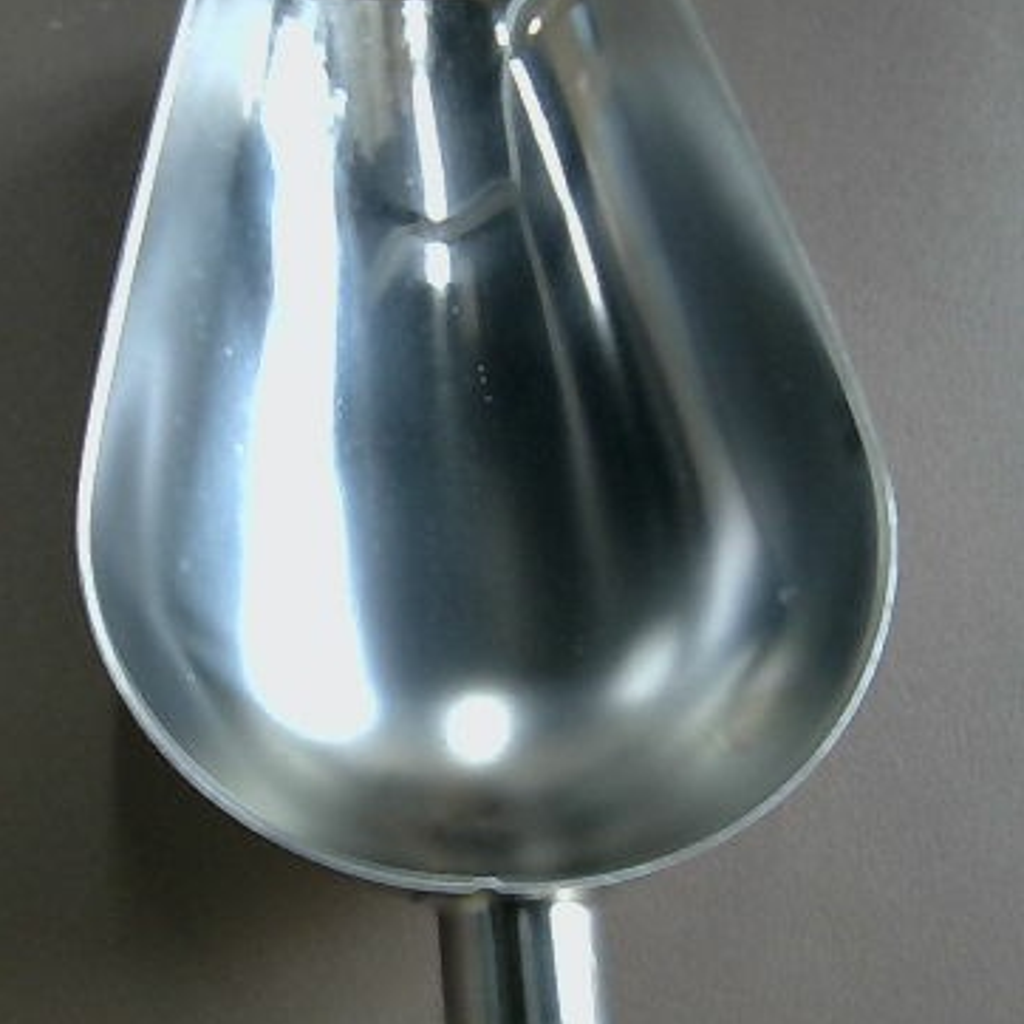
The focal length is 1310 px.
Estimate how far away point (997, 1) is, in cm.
21.5
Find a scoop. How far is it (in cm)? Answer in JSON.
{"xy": [490, 524], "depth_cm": 18.2}
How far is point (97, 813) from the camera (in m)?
0.19
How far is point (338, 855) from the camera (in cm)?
14.3
